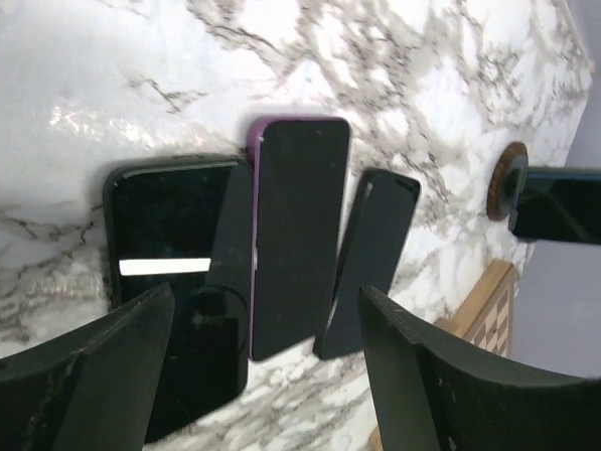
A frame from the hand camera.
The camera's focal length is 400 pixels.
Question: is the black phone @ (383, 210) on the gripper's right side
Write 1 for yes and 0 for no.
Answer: 1

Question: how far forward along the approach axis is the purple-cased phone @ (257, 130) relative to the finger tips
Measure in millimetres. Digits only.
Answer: 86

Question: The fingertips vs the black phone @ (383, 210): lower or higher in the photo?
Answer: lower

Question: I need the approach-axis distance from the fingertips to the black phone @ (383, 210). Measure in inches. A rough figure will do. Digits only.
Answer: 5

